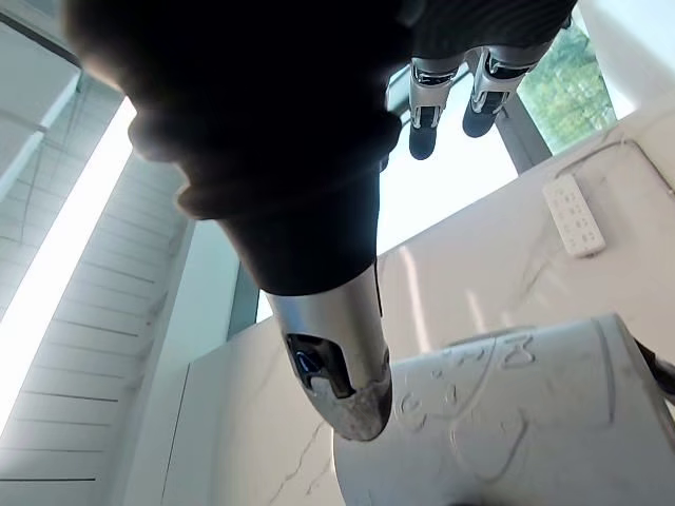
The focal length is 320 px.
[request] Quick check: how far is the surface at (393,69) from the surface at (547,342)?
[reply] 98 mm
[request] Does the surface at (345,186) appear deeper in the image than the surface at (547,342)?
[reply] no
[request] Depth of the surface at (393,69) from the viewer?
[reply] 61 mm
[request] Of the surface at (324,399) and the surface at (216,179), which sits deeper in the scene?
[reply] the surface at (324,399)
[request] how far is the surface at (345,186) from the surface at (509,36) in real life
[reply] 72 mm
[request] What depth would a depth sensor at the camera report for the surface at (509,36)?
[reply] 85 mm
